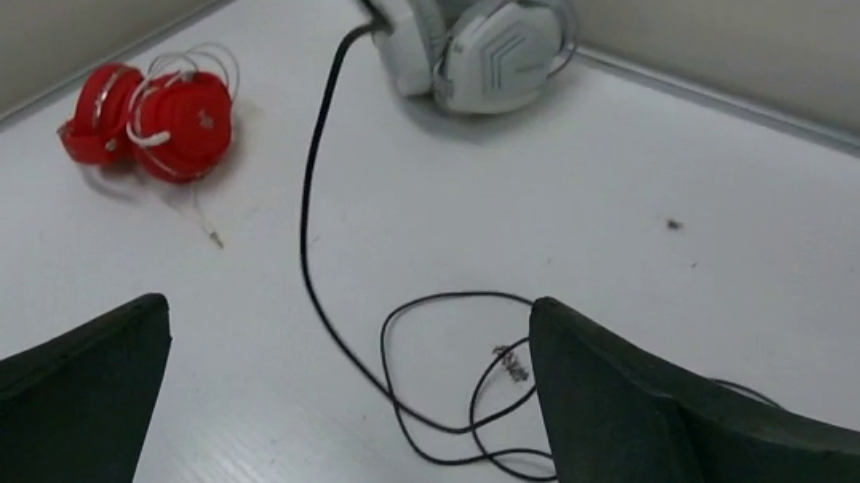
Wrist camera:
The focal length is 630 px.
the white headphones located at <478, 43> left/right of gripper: Right
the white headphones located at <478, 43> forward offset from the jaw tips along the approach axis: 0.348 m
